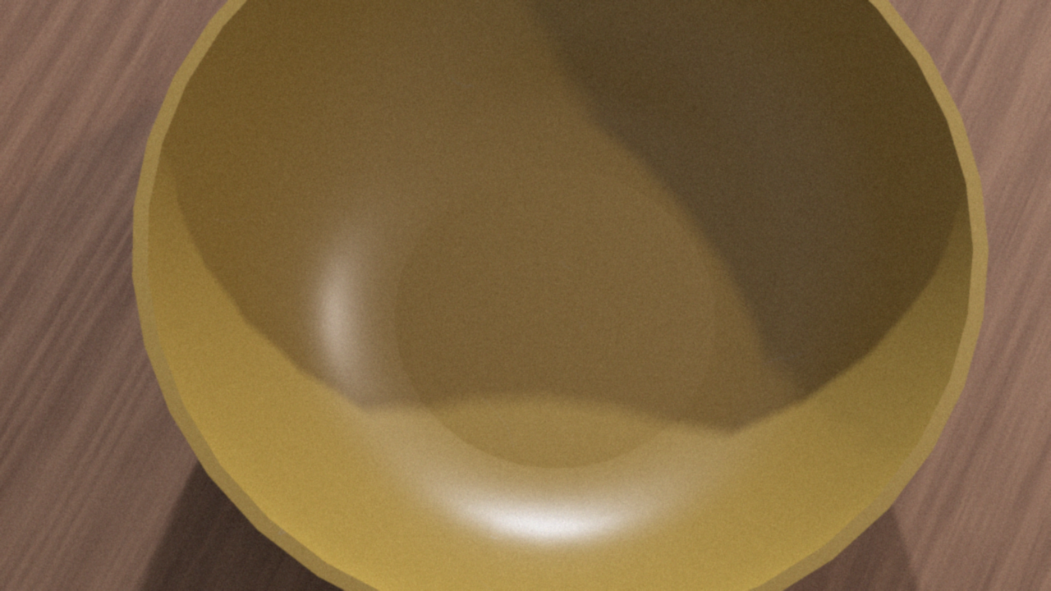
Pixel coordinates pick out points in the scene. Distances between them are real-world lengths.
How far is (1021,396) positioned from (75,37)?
8.73 inches

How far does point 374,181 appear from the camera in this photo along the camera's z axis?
57.4cm

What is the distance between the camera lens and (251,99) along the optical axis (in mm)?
553

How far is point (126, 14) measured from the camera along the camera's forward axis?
1.958ft

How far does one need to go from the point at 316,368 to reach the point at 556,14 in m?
0.093

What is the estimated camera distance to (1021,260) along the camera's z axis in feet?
1.895

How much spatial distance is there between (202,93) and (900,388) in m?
0.152

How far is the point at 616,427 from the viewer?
0.558 m

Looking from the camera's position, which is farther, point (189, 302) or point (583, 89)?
point (583, 89)

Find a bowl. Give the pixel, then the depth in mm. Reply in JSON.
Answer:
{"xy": [560, 283], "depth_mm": 570}

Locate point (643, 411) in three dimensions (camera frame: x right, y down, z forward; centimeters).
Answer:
(2.5, 2.4, 56.0)

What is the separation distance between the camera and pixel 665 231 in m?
0.575

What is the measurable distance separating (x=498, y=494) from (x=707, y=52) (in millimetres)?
105

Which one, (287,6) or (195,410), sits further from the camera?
(287,6)

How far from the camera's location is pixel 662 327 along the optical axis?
567mm

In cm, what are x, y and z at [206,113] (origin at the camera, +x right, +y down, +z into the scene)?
(-6.5, -3.7, 54.3)

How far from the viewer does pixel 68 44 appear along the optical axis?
594 millimetres
